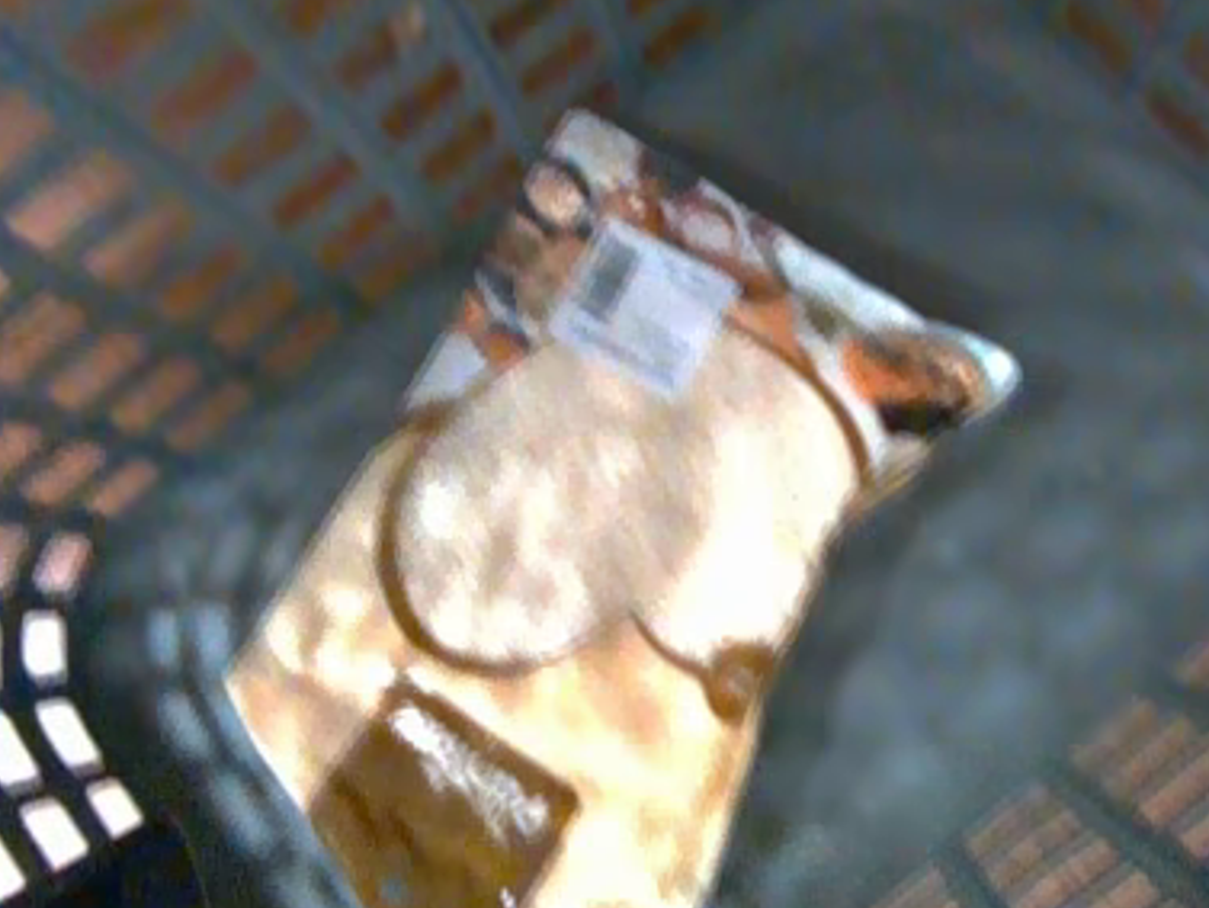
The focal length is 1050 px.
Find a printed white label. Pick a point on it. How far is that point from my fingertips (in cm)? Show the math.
Where the fingertips would meet: at (713, 870), depth ≈ 9.5 cm
Printed white label: at (646, 296), depth ≈ 31.0 cm
Forward = object depth - fingertip depth = 31.0 - 9.5 = 21.5 cm
Right of the fingertips ≈ -2.2 cm
Down from the fingertips ≈ -9.5 cm
Distance = √(forward² + right² + down²) = √(21.5² + (-2.2)² + (-9.5)²) = 23.6 cm
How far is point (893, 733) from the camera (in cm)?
30.4
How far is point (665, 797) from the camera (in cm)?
28.5
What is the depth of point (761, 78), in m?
0.319
